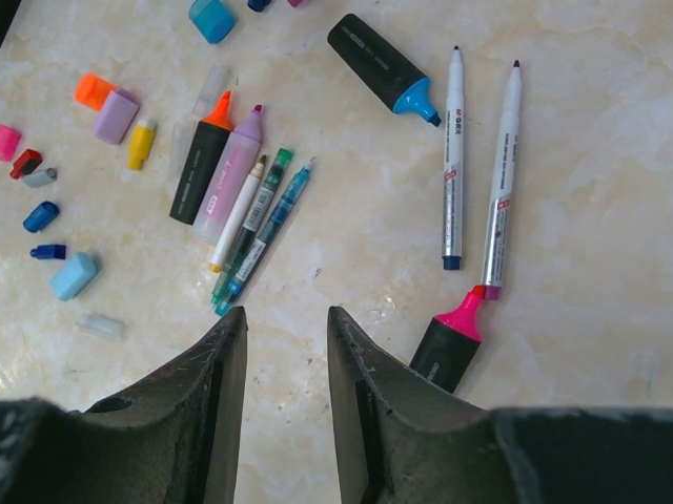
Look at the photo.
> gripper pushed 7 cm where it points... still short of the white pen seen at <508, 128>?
yes
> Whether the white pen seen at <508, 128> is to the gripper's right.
yes
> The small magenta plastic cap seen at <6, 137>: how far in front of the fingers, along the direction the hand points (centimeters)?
about 28.7 cm
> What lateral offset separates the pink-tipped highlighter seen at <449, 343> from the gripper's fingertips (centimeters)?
8.3 cm to the right
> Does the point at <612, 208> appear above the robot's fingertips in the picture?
yes
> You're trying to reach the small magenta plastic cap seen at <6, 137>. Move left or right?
left
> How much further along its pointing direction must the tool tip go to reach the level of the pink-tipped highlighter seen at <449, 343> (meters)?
about 0.038 m
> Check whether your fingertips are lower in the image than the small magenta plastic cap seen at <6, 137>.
yes
